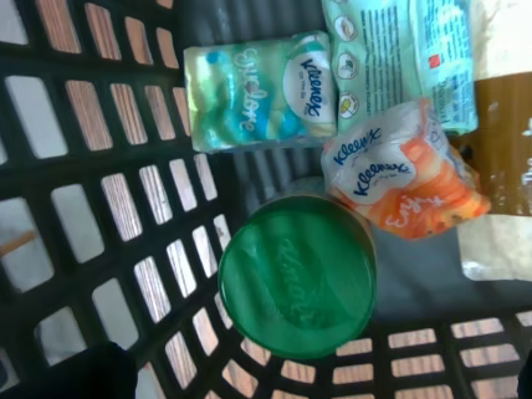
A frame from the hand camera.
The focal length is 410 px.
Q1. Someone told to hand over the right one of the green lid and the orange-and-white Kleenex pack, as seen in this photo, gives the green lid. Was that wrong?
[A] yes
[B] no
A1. A

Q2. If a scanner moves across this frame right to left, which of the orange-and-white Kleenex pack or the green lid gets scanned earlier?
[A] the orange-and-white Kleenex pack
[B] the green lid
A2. A

